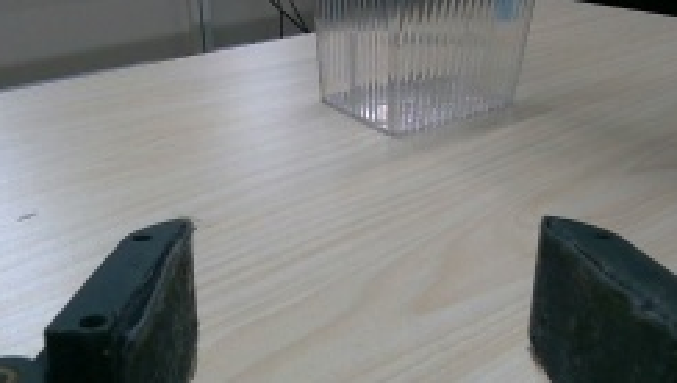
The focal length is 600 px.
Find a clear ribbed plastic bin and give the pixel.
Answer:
[425,9]

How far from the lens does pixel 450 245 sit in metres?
0.243

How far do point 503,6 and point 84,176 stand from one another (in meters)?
0.241

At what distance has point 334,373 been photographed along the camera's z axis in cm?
18.0

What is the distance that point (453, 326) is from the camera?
0.200 metres

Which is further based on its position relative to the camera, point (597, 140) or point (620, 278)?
point (597, 140)

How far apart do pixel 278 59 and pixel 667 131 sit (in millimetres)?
277

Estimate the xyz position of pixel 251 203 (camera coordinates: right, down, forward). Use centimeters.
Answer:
(-4.0, 0.6, 27.3)

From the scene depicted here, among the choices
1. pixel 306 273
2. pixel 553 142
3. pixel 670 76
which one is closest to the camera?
pixel 306 273

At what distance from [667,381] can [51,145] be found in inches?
12.97

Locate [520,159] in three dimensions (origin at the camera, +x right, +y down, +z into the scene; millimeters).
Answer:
(94, -16, 317)

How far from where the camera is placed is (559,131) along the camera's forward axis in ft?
1.148

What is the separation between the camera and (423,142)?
0.333m

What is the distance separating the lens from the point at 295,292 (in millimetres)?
215

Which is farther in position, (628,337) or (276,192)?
(276,192)

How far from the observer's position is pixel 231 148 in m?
0.327

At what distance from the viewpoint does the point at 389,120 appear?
1.102 ft

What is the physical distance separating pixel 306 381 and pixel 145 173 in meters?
0.164
